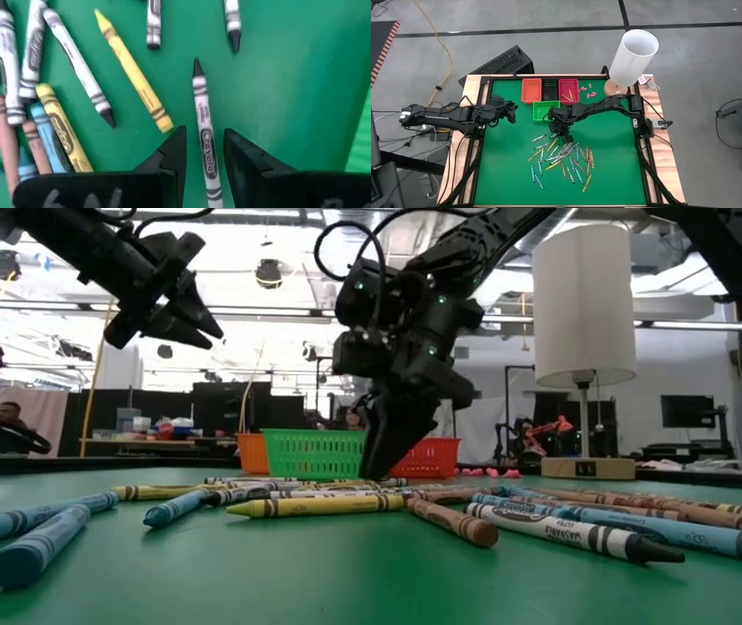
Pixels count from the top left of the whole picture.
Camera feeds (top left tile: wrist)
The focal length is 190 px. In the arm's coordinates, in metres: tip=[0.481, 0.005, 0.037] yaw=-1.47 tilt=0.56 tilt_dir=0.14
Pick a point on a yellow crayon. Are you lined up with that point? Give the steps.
Yellow crayon: at (133, 75)
Spot straight below the gripper: (205, 136)
Offset right in the image ≈ -0.044 m
Offset up in the image ≈ 0.037 m
Image right, in the arm's axes = (cos(yaw), sin(yaw)) = (cos(-1.47), sin(-1.47)) = (0.101, -0.995)
Image up, in the arm's axes = (-sin(yaw), cos(yaw)) = (0.995, 0.101)
Move = offset right × image right + offset up × image up = -0.044 × (0.101, -0.995) + 0.037 × (0.995, 0.101) = (0.032, 0.048) m
Goal = tip + move = (0.481, 0.005) + (0.032, 0.048) = (0.513, 0.053) m
Length of the move = √(0.032² + 0.048²) = 0.058 m
Lined up (within 0.02 m)? 0.058 ≥ 0.02, so no
